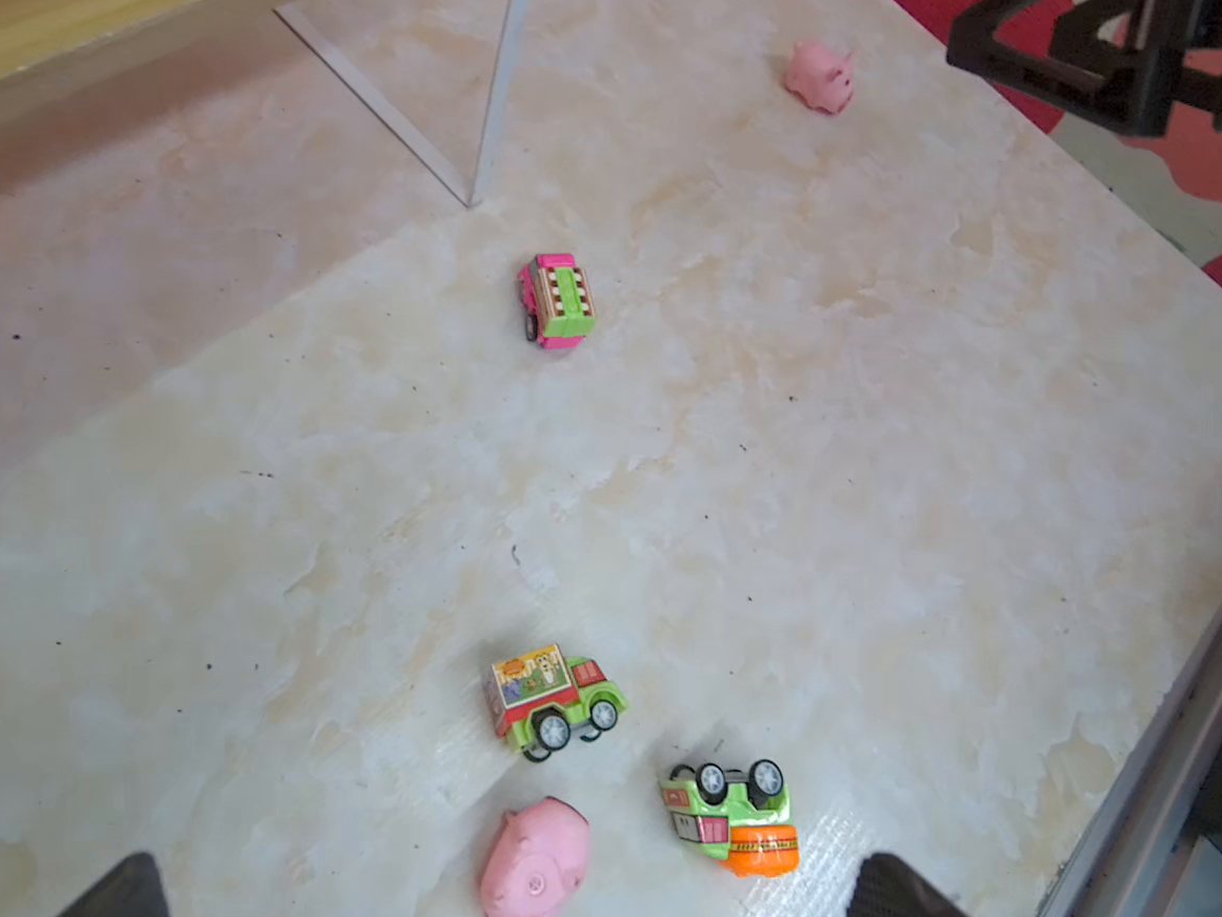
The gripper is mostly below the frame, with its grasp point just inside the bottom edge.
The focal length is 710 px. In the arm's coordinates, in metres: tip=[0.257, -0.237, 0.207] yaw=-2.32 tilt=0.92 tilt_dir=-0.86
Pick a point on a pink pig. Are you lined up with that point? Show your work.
Pink pig: at (538, 861)
Where the gripper would land if it went straight down: (432, 863)
Error right in the picture ≈ 0.036 m
Error up in the picture ≈ 0.001 m
Picture right, in the arm's axes = (cos(yaw), sin(yaw)) = (cos(-2.32), sin(-2.32)) = (-0.681, -0.732)
Picture up, in the arm's axes = (-sin(yaw), cos(yaw)) = (0.732, -0.681)
Move = error right × picture right + error up × picture up = 0.036 × (-0.681, -0.732) + 0.001 × (0.732, -0.681) = (-0.024, -0.027) m
New position = tip + move = (0.257, -0.237) + (-0.024, -0.027) = (0.233, -0.264) m
Distance to move = √((-0.024)² + (-0.027)²) = 0.036 m
Lined up (within 0.02 m)? 0.036 ≥ 0.02, so no
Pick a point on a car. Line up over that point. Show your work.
Car: at (727, 809)
Where the gripper would land if it went straight down: (432, 863)
Error right in the picture ≈ 0.110 m
Error up in the picture ≈ 0.017 m
Picture right, in the arm's axes = (cos(yaw), sin(yaw)) = (cos(-2.32), sin(-2.32)) = (-0.681, -0.732)
Picture up, in the arm's axes = (-sin(yaw), cos(yaw)) = (0.732, -0.681)
Move = error right × picture right + error up × picture up = 0.110 × (-0.681, -0.732) + 0.017 × (0.732, -0.681) = (-0.062, -0.092) m
New position = tip + move = (0.257, -0.237) + (-0.062, -0.092) = (0.195, -0.329) m
Distance to move = √((-0.062)² + (-0.092)²) = 0.111 m
Lined up before moving (within 0.02 m)? 0.111 ≥ 0.02, so no
